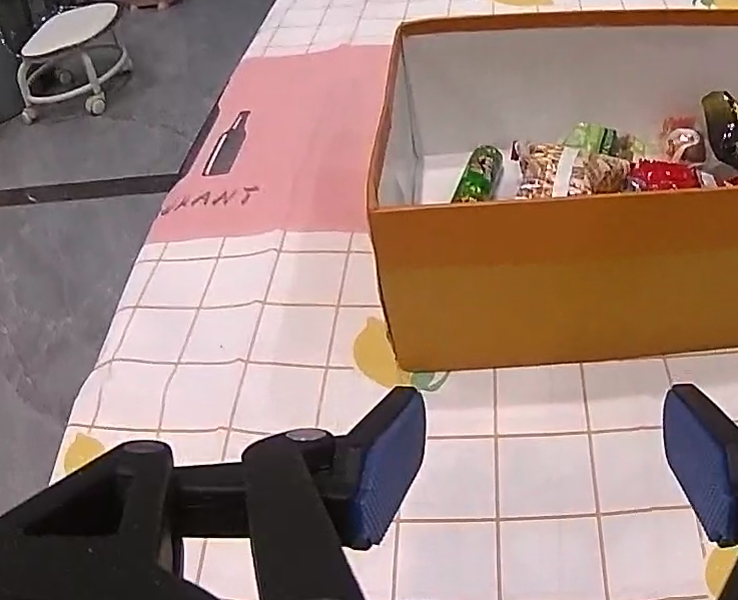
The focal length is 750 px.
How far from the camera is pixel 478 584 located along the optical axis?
320mm

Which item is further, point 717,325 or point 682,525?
point 717,325

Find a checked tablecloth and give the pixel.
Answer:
[299, 318]

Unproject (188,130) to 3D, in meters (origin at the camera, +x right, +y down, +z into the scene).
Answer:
(-0.373, -0.328, 1.457)

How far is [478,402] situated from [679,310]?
116 mm

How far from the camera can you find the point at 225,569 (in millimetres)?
344

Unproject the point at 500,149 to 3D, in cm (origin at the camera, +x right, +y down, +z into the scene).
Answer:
(9.7, -11.2, 54.5)

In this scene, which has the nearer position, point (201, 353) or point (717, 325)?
point (717, 325)

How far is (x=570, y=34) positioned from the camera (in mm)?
474

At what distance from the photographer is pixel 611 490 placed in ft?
1.117

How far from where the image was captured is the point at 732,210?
0.316 m

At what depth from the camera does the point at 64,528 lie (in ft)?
0.289

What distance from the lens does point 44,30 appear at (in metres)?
1.564

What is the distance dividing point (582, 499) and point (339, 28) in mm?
587

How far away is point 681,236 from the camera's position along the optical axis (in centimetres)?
32.9

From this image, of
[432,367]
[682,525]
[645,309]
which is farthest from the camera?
[432,367]

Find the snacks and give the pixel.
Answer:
(621,147)

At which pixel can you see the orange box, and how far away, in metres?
(641, 272), 0.346 metres

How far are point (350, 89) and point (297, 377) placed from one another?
1.072 ft

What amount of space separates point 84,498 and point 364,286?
38.0cm
